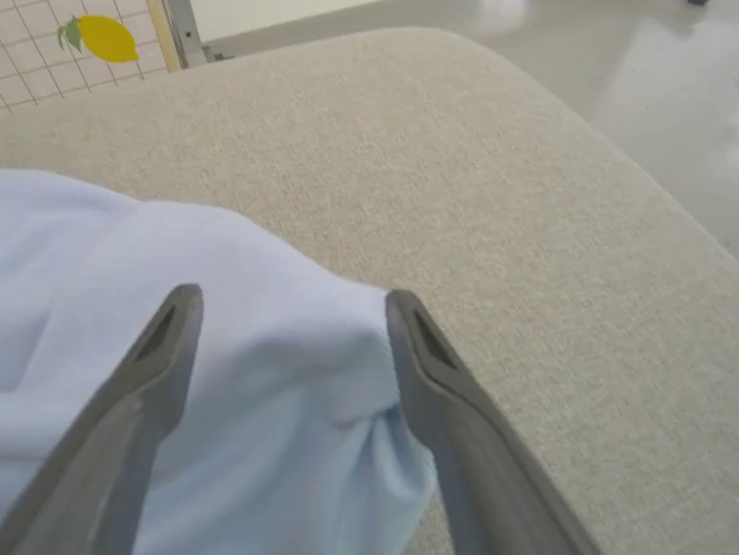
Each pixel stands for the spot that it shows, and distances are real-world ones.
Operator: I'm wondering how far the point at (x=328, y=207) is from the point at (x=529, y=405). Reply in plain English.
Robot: The estimated distance from the point at (x=328, y=207) to the point at (x=529, y=405) is 13.4 centimetres.
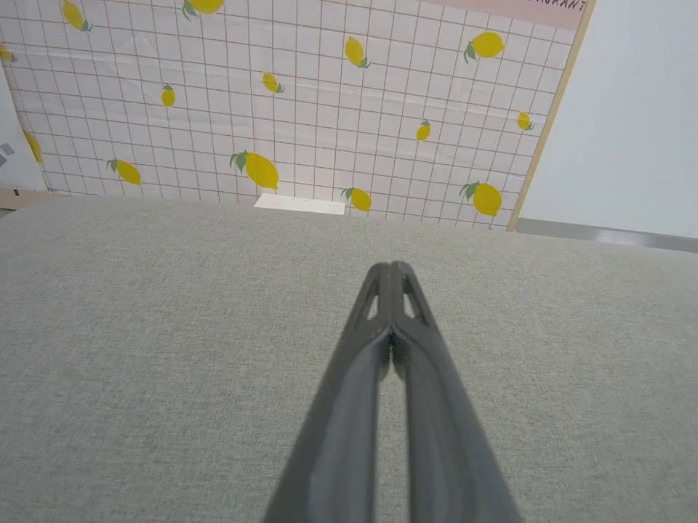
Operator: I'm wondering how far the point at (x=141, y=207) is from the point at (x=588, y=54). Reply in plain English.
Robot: The estimated distance from the point at (x=141, y=207) to the point at (x=588, y=54) is 108.3 centimetres.
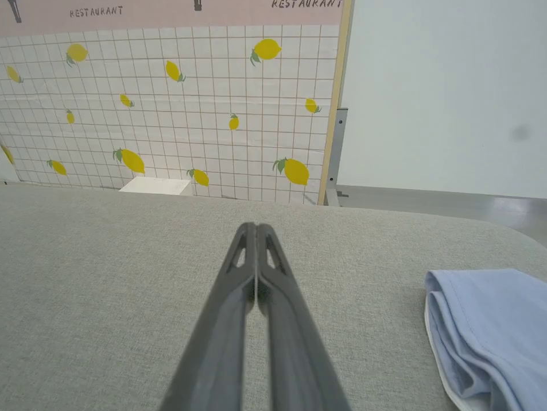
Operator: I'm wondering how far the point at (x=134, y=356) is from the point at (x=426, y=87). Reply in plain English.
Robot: The estimated distance from the point at (x=134, y=356) to the point at (x=426, y=87) is 106.0 centimetres.
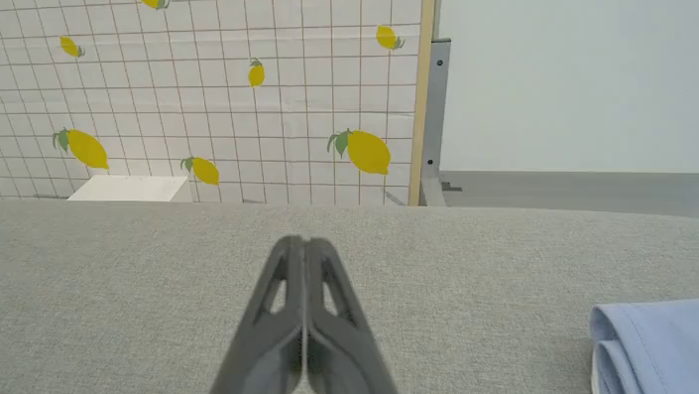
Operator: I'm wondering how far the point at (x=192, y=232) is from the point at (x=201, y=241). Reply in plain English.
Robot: The estimated distance from the point at (x=192, y=232) to the point at (x=201, y=241) is 1.9 centimetres.
